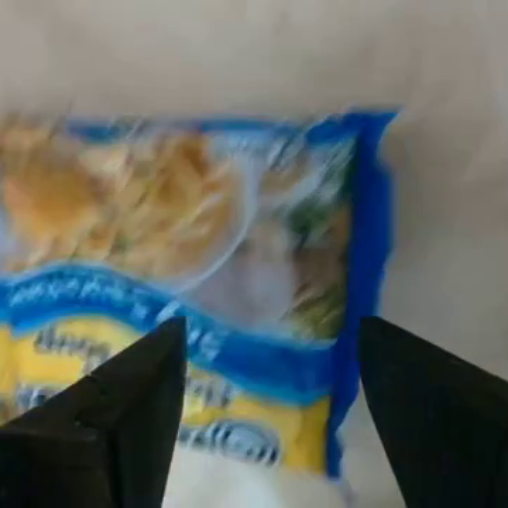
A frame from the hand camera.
Seen from the hand camera, aiming at the blue-and-yellow packet at pixel (182, 254) calls for a shift up.
From the hand's current position, the blue-and-yellow packet at pixel (182, 254) is to the left.
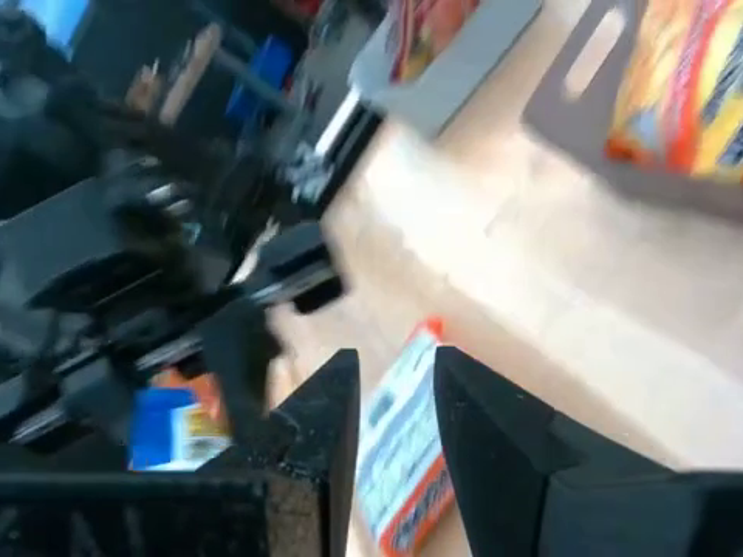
Seen from the hand camera, aiming at the orange-and-white packet at pixel (406, 441) calls for a shift down.
From the hand's current position, the orange-and-white packet at pixel (406, 441) is to the right.
